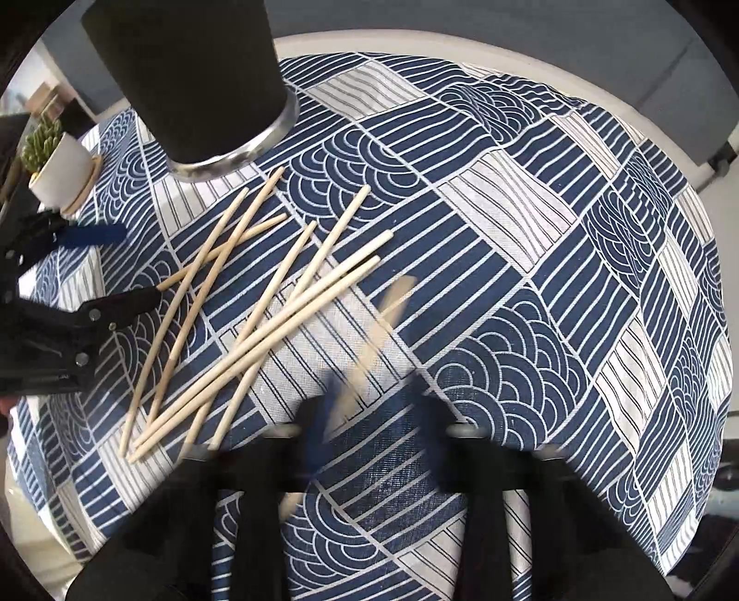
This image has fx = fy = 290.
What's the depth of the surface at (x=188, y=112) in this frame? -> 11.2 cm
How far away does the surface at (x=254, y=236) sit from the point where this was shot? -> 14.9 cm
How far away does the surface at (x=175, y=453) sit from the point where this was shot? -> 11.8 cm
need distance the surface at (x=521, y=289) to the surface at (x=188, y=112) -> 21.8 cm
